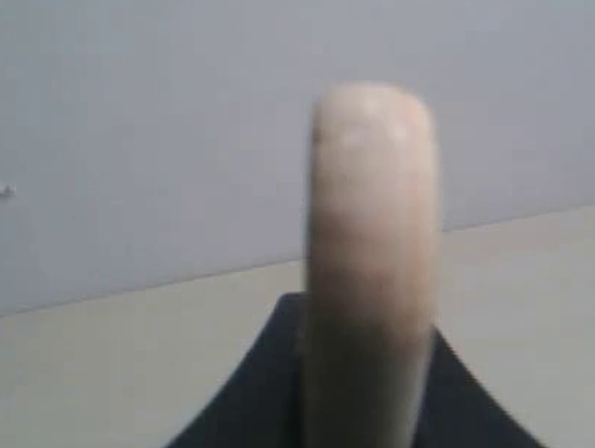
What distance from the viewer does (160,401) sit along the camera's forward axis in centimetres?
53.9

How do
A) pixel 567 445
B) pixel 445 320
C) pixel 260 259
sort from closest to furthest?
1. pixel 567 445
2. pixel 445 320
3. pixel 260 259

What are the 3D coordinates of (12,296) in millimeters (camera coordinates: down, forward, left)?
(63, 691, 256)

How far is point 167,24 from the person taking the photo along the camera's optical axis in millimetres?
526

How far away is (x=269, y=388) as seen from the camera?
0.090m

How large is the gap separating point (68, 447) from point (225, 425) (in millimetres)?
490

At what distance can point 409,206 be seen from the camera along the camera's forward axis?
0.223 feet

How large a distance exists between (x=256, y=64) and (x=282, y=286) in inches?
7.28

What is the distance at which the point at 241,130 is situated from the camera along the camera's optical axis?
567 mm

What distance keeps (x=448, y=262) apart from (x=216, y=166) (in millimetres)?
199

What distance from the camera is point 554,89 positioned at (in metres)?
0.516

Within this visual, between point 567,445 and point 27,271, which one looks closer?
point 567,445

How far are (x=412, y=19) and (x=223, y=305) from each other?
27.6 cm

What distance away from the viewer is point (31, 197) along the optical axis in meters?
0.628

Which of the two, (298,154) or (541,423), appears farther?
(298,154)

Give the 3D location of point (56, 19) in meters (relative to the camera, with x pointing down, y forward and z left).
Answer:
(-0.150, 0.536, 0.176)

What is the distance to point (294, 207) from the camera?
0.601 metres

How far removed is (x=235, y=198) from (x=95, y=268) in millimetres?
150

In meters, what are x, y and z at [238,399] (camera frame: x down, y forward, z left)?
(0.020, 0.087, 0.007)

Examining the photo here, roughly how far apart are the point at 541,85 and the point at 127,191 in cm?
34.0

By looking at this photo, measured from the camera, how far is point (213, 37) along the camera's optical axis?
0.527 metres

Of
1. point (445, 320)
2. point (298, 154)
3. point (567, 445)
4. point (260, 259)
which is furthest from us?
point (260, 259)

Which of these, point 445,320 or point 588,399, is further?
point 445,320
